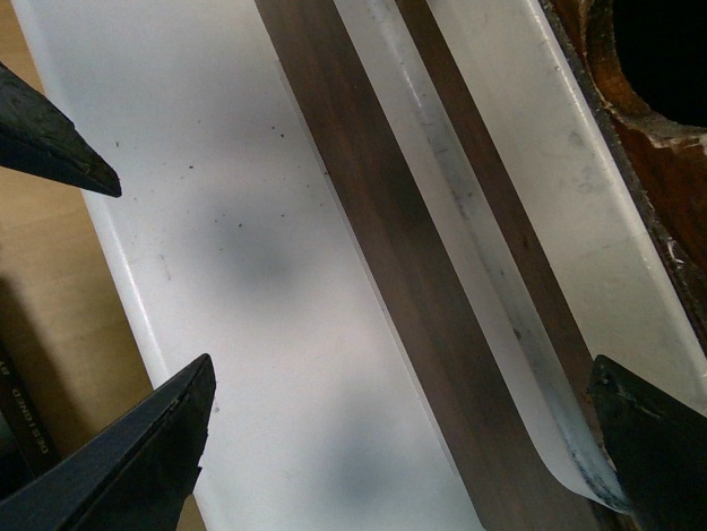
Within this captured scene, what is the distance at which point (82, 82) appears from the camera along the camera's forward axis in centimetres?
23.9

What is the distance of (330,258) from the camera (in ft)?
0.839

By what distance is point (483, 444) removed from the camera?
7.85 inches

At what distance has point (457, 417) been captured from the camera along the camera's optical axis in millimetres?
216

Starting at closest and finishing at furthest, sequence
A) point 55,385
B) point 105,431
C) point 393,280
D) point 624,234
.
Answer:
point 105,431, point 624,234, point 393,280, point 55,385

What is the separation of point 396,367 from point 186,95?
193 mm

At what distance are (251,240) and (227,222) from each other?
0.053 ft

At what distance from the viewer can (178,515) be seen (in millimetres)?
85

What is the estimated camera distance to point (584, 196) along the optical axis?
0.100 metres

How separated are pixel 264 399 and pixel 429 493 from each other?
0.344 ft

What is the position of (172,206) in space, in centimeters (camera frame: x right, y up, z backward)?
(-9.6, 3.1, -23.9)

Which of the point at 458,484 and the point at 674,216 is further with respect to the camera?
the point at 458,484

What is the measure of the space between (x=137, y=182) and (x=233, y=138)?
0.187ft

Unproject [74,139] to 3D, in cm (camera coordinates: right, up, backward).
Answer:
(-6.2, 2.8, -10.0)

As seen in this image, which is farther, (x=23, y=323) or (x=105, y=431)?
(x=23, y=323)

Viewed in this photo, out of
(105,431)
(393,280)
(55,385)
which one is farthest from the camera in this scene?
(55,385)

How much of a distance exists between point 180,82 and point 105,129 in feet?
0.160

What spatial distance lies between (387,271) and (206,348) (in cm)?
10.0

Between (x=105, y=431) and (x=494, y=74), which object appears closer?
(x=105, y=431)

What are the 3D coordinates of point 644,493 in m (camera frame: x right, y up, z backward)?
(0.054, -0.043, -0.083)

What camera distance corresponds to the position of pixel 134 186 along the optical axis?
0.236 metres

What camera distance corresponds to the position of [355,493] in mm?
235

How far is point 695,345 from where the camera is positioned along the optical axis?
0.304 ft
